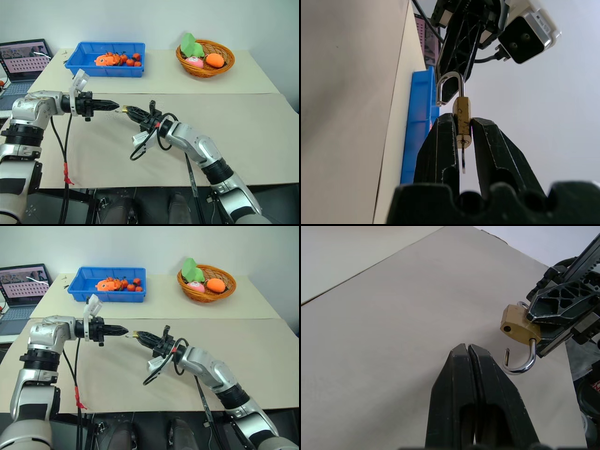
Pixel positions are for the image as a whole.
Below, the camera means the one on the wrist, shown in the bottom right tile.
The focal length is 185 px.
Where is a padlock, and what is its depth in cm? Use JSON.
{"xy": [518, 325], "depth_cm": 11.5}
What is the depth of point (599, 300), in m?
0.13
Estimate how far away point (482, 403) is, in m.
0.06
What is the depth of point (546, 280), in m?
0.15
